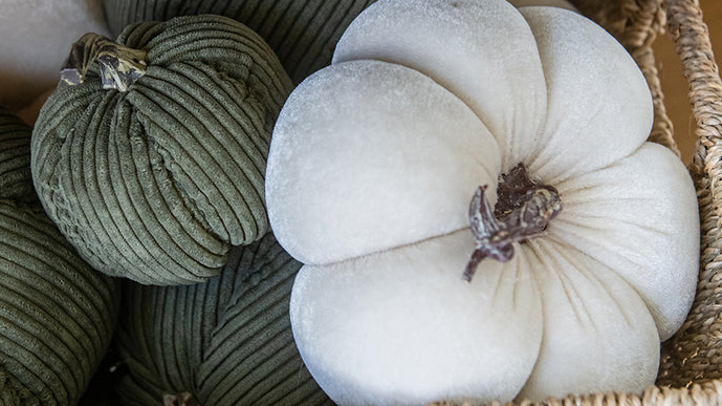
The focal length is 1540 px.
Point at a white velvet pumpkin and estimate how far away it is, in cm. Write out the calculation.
Location: (442, 208)
Edge pixels: (332, 63), (653, 378)
Apparent size = √((653 − 332)² + (378 − 63)²) = 450 px
True size ≈ 17.5 cm
Distance from the camera = focal length × true size ÷ apparent size = 1540 × 17.5 ÷ 450 = 59.9 cm
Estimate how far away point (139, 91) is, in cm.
62.1
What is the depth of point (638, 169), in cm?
63.1
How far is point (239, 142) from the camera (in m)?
0.62
